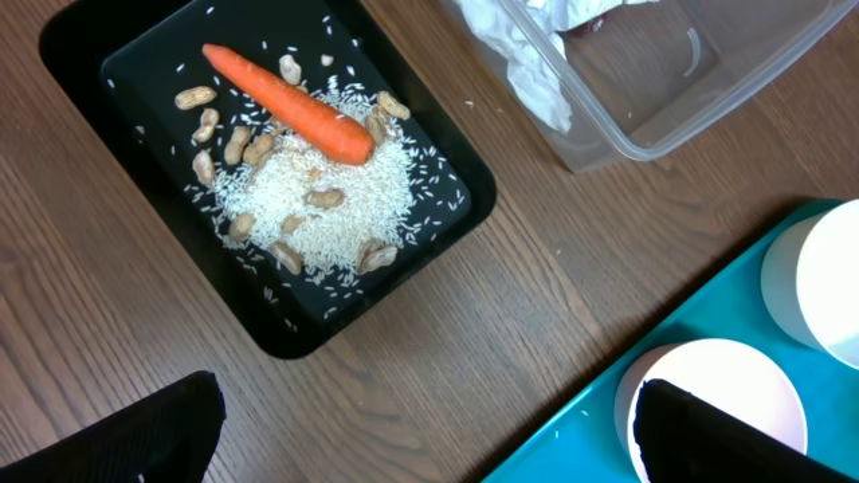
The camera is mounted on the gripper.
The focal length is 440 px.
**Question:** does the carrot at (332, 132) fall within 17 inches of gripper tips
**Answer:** Yes.

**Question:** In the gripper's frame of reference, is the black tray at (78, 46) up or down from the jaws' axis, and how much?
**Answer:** 2.5 inches up.

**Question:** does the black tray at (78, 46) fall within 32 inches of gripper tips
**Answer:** Yes.

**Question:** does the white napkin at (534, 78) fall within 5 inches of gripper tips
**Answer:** No.

